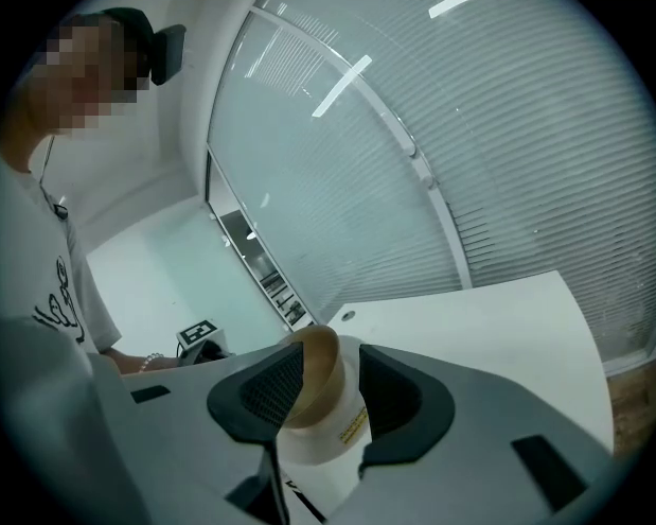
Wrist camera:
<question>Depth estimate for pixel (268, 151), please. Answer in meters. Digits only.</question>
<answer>0.665</answer>
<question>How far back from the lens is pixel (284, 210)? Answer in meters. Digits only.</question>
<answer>0.808</answer>
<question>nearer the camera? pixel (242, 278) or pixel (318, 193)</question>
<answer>pixel (318, 193)</answer>
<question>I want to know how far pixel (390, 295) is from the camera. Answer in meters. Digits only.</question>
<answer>0.668</answer>
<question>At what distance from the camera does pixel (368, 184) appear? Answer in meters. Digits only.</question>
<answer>0.498</answer>
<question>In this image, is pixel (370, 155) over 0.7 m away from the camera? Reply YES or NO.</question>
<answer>NO.</answer>
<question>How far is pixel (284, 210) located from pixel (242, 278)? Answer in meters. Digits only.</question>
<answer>1.297</answer>
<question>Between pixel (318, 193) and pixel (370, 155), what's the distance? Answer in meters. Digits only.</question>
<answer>0.263</answer>
